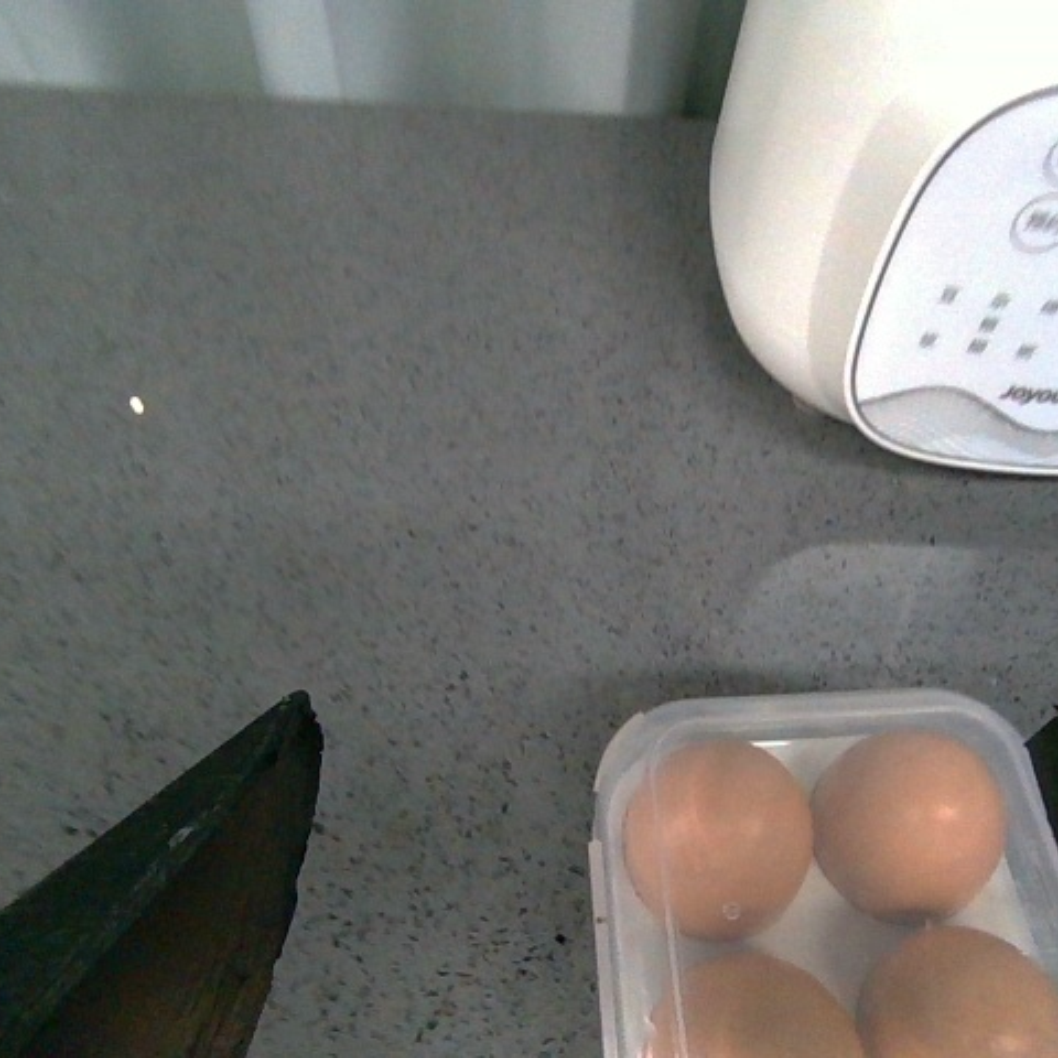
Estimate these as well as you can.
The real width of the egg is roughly 3.9 cm.
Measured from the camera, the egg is 17.7 cm away.
